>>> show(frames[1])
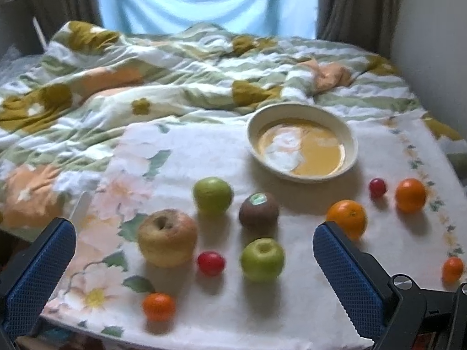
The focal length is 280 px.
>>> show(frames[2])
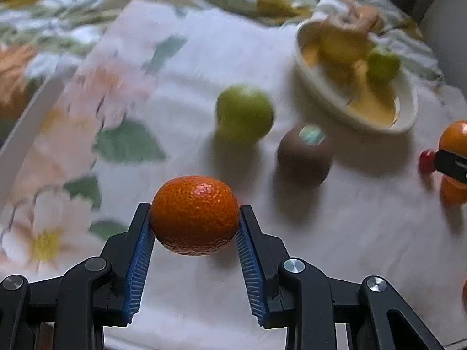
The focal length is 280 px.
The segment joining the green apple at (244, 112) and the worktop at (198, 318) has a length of 16.8 centimeters.
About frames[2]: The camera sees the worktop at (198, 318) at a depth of 18.1 centimeters.
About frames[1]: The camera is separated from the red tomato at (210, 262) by 30.5 centimeters.
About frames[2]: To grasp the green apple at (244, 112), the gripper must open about 5.2 centimeters.
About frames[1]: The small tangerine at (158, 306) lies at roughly 26.0 centimeters from the camera.
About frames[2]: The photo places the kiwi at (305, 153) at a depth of 22.4 centimeters.
